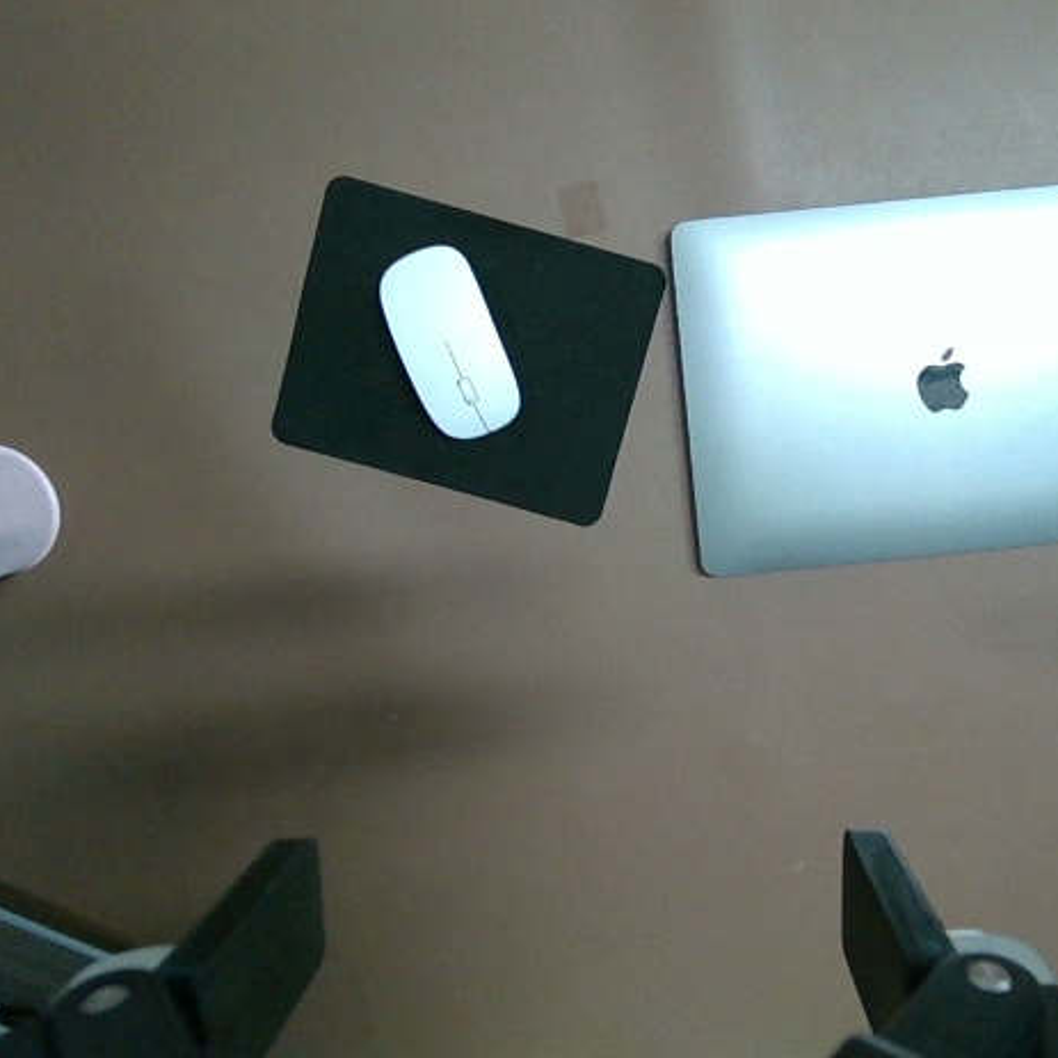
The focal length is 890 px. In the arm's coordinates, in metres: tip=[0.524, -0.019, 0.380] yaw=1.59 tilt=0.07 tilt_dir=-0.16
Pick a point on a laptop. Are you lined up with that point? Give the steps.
Laptop: at (942, 373)
Going straight down, the gripper lands at: (634, 521)
Gap right in the picture ≈ 0.185 m
Gap up in the picture ≈ 0.086 m
Picture right, in the arm's axes = (cos(yaw), sin(yaw)) = (cos(1.59), sin(1.59)) = (-0.019, 1.000)
Picture up, in the arm's axes = (-sin(yaw), cos(yaw)) = (-1.000, -0.019)
Move = gap right * picture right + gap up * picture up = 0.185 * (-0.019, 1.000) + 0.086 * (-1.000, -0.019) = (-0.090, 0.183) m
Goal = tip + move = (0.524, -0.019) + (-0.090, 0.183) = (0.434, 0.164) m
Distance to move = sqrt((-0.090)^2 + 0.183^2) = 0.204 m
Lined up (within 0.02 m)? 0.204 >= 0.02, so no
